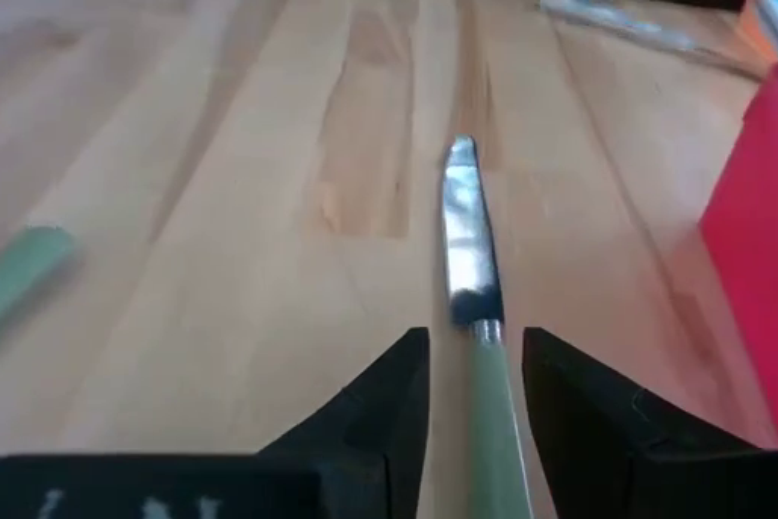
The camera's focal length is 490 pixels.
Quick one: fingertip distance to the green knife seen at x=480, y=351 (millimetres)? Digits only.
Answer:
48
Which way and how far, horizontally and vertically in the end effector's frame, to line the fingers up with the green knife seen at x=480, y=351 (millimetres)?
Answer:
2 right, 24 down
